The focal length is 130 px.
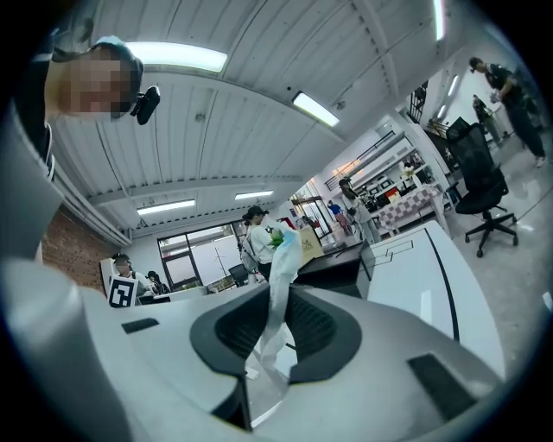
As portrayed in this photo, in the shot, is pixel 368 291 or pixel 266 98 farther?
pixel 266 98

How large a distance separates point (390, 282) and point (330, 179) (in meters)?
6.465

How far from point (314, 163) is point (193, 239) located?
189.31 inches

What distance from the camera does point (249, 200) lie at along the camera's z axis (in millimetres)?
4686

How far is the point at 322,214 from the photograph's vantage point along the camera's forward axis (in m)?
5.970

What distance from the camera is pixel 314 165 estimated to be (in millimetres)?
4152

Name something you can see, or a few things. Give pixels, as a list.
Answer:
- black box (333, 258)

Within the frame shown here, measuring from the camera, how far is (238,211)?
192.11 inches

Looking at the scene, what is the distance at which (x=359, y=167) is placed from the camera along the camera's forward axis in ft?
9.535

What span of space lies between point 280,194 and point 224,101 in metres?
3.858

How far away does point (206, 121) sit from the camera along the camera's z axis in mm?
1493

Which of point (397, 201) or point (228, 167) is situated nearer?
point (397, 201)

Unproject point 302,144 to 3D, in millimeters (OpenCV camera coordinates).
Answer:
(640, -1817, 2943)

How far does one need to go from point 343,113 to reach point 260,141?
6.759 feet

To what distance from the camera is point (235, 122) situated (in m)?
1.730

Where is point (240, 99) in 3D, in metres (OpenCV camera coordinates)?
(-0.509, -1.658, 1.413)

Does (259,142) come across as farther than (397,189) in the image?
Yes

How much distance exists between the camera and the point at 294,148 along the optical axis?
2993 mm
